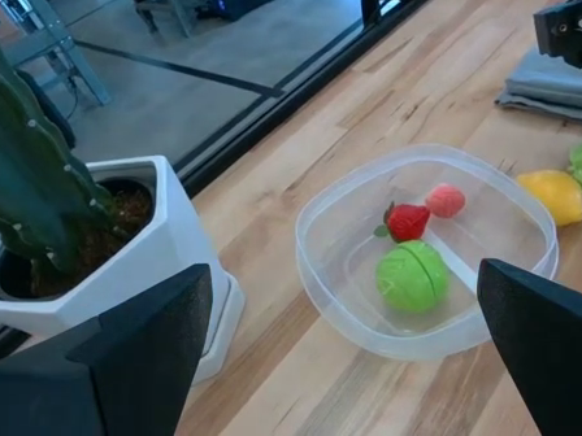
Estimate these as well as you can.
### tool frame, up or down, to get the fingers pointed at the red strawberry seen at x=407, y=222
Down.

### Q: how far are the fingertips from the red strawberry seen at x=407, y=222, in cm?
24.6 centimeters.

